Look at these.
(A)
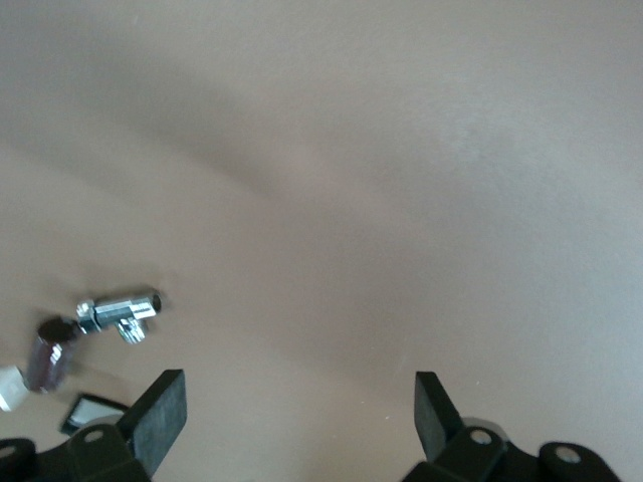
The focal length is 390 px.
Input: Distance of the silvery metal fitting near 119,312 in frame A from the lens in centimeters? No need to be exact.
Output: roughly 29 centimetres
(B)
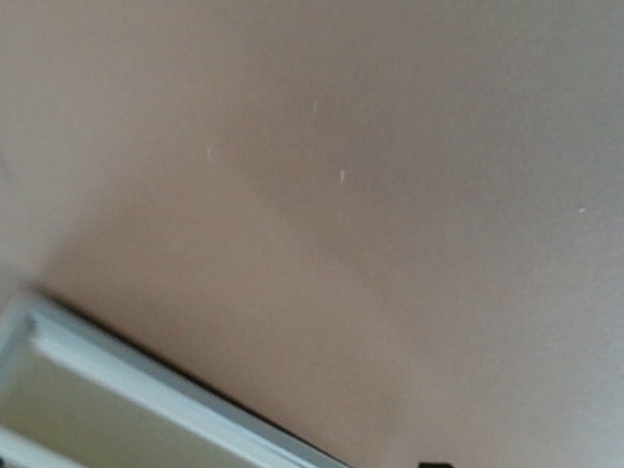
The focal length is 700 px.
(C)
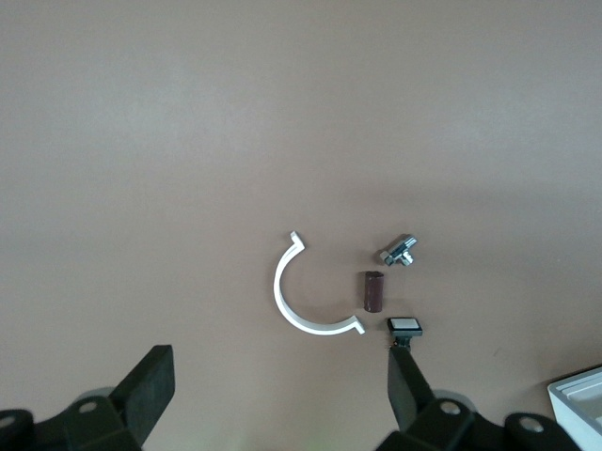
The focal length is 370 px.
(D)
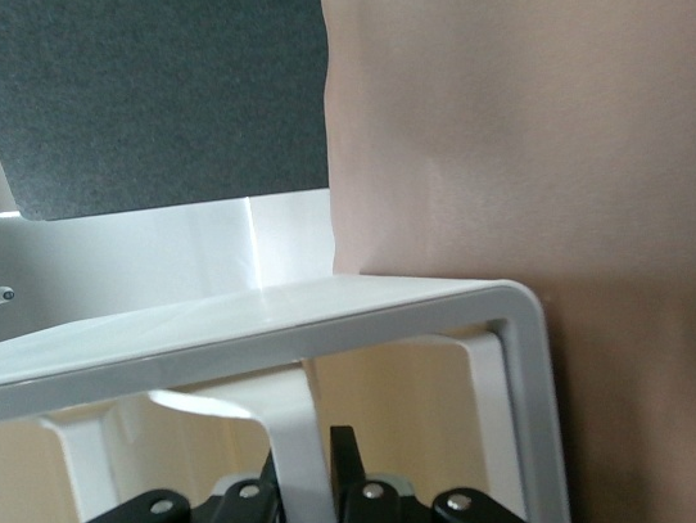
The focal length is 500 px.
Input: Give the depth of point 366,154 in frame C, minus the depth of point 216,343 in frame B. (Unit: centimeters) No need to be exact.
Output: 13 centimetres
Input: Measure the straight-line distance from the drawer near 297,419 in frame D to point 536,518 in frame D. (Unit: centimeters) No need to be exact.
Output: roughly 10 centimetres
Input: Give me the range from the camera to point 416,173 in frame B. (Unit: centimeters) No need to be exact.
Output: roughly 29 centimetres
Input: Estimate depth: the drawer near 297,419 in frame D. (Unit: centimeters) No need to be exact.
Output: roughly 13 centimetres
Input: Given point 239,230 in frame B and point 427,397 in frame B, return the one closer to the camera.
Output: point 239,230 in frame B
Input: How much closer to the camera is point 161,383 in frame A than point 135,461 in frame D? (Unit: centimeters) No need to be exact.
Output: 3 centimetres
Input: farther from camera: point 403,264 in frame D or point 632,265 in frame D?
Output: point 403,264 in frame D
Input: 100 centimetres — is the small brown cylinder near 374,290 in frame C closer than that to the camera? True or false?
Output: true
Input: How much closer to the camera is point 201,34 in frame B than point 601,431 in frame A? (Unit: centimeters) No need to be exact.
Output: 16 centimetres
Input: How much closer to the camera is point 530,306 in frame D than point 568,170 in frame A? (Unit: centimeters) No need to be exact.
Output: 10 centimetres
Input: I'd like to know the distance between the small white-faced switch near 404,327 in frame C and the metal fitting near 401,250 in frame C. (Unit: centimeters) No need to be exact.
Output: roughly 13 centimetres
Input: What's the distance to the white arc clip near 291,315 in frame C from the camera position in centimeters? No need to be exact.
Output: roughly 59 centimetres
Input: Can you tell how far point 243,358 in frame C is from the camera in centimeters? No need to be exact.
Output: roughly 62 centimetres
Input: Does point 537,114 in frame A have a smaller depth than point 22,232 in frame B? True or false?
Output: true
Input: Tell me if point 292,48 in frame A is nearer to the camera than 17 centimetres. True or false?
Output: false
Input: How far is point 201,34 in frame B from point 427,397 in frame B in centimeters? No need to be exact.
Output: roughly 25 centimetres
